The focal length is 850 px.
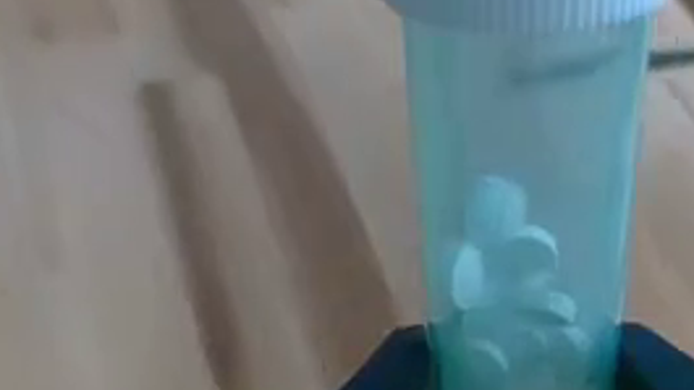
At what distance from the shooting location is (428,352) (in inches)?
3.75

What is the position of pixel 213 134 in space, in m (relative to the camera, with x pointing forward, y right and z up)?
(0.448, -0.067, 0.031)

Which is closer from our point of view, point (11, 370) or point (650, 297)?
point (11, 370)

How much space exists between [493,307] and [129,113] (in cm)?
38.7

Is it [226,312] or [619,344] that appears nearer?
[619,344]

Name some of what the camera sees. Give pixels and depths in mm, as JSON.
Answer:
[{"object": "pale green bottle", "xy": [530, 176], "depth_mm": 81}]

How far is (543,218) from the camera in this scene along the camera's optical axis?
0.083 m

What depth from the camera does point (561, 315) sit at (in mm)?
88

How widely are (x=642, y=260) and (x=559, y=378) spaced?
0.358m

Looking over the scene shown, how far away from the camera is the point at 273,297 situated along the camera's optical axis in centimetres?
38.8

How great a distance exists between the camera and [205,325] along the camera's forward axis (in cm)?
37.5

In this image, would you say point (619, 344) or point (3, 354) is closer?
point (619, 344)

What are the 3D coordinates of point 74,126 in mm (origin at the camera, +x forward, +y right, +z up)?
(442, -135, 34)

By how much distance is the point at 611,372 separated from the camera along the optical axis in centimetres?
9.2

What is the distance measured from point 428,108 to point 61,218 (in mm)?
348

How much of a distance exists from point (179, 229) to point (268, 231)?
41 millimetres

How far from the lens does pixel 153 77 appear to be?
18.51 inches

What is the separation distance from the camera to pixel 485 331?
90 mm
